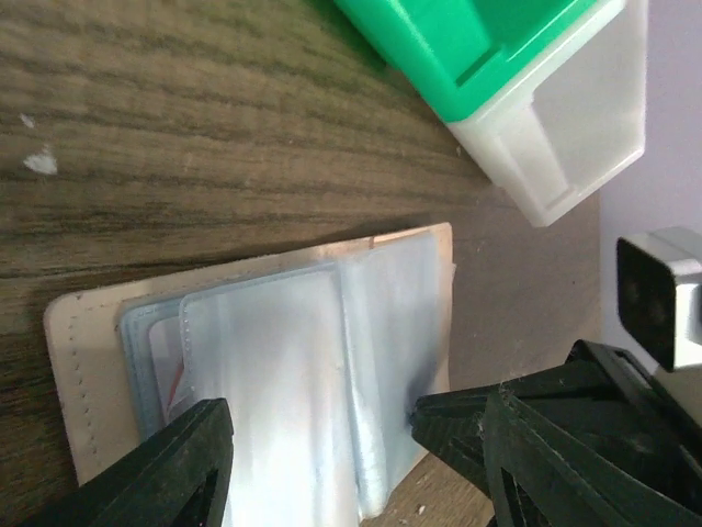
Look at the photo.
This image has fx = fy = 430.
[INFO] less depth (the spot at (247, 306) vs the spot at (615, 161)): spot at (247, 306)
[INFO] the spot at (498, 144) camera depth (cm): 18
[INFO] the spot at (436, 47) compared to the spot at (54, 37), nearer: spot at (54, 37)
